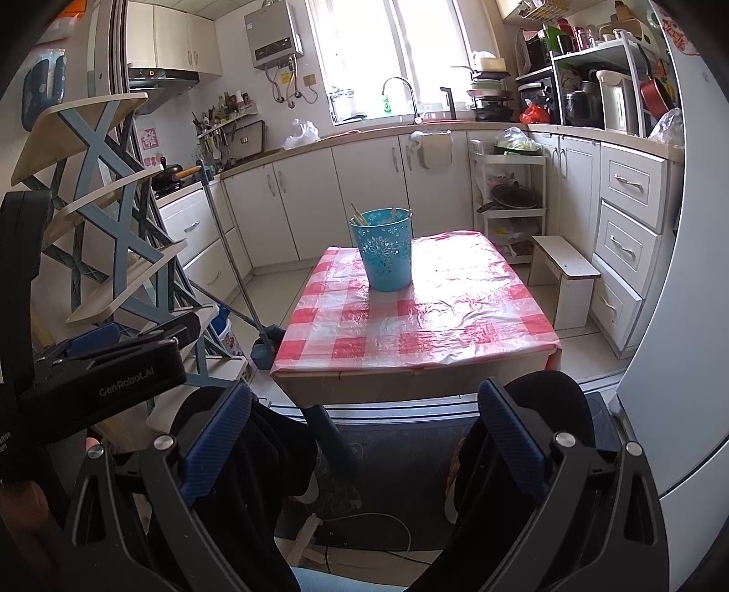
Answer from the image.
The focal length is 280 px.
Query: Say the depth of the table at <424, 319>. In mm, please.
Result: 509 millimetres
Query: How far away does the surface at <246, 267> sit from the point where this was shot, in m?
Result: 1.790 metres
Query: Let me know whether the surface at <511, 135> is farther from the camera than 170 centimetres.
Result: no
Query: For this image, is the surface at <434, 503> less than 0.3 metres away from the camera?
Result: no
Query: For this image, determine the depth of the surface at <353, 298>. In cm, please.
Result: 61.6 centimetres
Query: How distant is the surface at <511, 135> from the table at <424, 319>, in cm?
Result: 116.3 centimetres
